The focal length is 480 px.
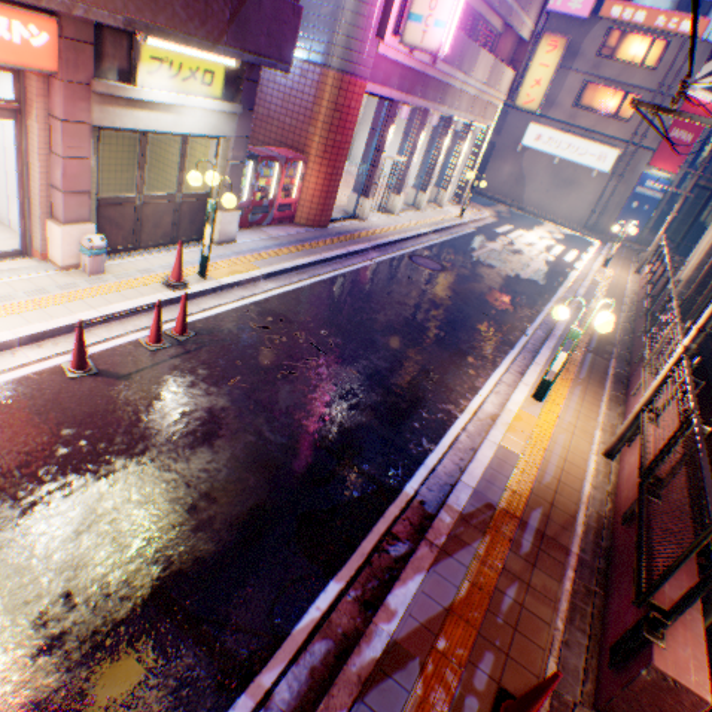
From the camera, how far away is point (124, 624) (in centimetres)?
429

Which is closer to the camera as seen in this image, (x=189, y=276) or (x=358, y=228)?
(x=189, y=276)

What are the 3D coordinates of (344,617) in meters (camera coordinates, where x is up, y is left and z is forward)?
(-2.71, 0.13, 4.98)

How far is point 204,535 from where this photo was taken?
5.29m

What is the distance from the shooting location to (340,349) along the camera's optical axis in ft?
32.0

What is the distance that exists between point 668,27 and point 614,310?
22.6m

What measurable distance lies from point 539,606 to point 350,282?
9.24 metres

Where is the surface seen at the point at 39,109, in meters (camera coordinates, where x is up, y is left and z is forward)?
(3.99, 5.12, 7.45)

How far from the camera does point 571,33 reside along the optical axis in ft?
101

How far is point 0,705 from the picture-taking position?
358 centimetres

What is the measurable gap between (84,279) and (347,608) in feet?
24.3

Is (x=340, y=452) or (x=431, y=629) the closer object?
(x=431, y=629)

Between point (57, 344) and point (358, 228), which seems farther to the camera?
point (358, 228)

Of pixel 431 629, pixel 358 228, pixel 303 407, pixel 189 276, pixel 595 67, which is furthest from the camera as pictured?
pixel 595 67

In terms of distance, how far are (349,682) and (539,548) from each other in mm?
3265

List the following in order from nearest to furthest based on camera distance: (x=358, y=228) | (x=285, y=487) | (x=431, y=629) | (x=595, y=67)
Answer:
(x=431, y=629) < (x=285, y=487) < (x=358, y=228) < (x=595, y=67)

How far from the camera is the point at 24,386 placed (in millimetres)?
6332

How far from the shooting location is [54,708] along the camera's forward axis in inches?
144

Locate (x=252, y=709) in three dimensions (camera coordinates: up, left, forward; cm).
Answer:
(-300, 89, 407)

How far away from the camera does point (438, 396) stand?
9304mm

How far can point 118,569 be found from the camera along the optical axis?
15.4 ft

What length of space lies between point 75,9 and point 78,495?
6253 millimetres

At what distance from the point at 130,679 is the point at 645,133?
122 feet
